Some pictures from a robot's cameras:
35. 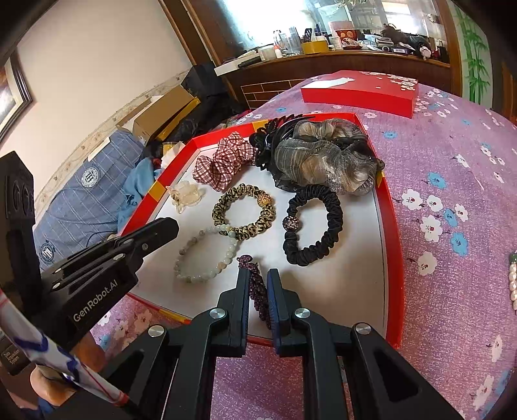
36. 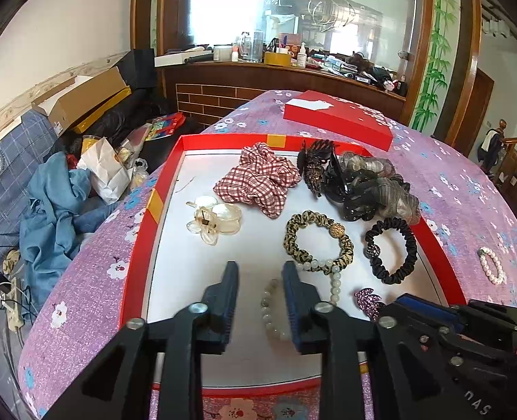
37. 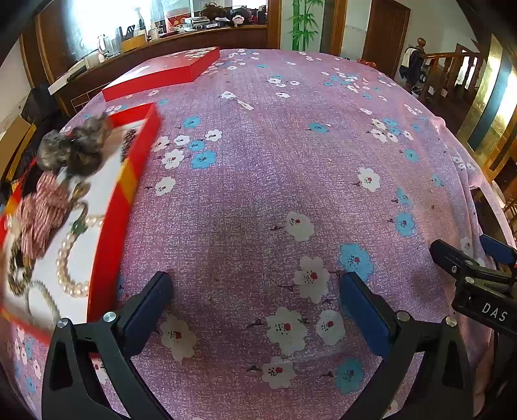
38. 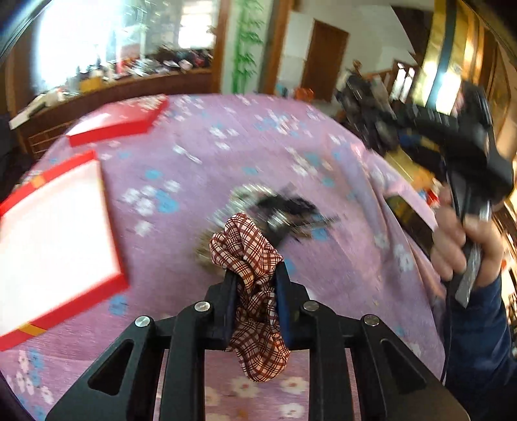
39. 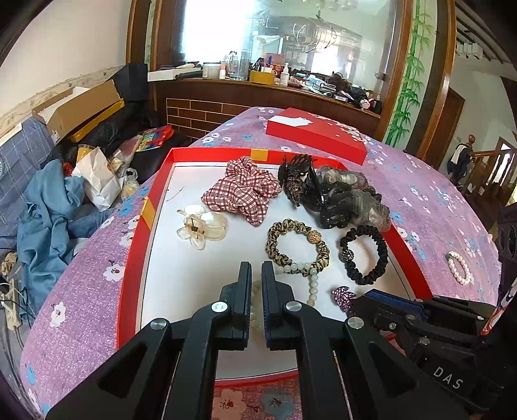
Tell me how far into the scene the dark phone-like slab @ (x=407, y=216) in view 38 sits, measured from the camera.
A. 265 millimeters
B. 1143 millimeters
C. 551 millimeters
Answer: A
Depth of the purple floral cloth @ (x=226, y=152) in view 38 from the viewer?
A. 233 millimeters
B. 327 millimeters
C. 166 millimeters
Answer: B
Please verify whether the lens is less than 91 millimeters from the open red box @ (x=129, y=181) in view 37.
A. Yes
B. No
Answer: B
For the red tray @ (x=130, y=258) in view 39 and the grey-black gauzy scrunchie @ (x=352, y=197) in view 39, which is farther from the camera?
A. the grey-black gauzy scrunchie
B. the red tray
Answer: A
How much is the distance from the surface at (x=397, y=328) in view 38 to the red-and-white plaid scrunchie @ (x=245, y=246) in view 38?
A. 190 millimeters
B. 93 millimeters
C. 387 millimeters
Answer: A
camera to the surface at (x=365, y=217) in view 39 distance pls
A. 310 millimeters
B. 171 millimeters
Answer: B
